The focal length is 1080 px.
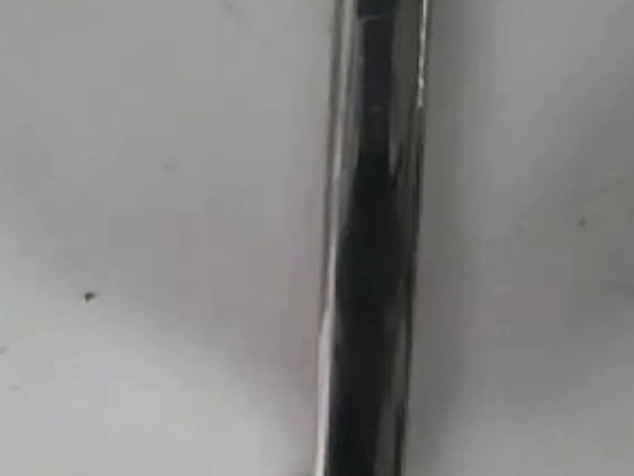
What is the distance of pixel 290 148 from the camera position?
12.5 cm

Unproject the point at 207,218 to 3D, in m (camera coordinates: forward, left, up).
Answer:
(0.128, 0.013, 0.002)

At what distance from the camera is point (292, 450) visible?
134mm

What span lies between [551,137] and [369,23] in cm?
2.4

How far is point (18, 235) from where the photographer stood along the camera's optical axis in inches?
5.13

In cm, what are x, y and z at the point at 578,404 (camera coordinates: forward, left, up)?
(13.0, -3.2, -2.0)

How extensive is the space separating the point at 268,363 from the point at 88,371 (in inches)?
0.89

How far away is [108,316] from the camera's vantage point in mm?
132

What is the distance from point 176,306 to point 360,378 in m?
0.02

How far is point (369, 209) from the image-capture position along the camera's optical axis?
126 mm

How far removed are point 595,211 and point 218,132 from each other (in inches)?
1.75

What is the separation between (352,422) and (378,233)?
2.4 cm

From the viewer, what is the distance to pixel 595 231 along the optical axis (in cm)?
12.5

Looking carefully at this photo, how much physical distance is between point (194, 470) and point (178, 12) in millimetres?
56

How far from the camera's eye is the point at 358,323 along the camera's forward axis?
12.9 cm

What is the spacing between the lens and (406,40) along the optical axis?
0.12 metres

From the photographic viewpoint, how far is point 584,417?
0.428 feet

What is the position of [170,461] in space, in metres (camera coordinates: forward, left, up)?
(0.136, 0.019, -0.028)
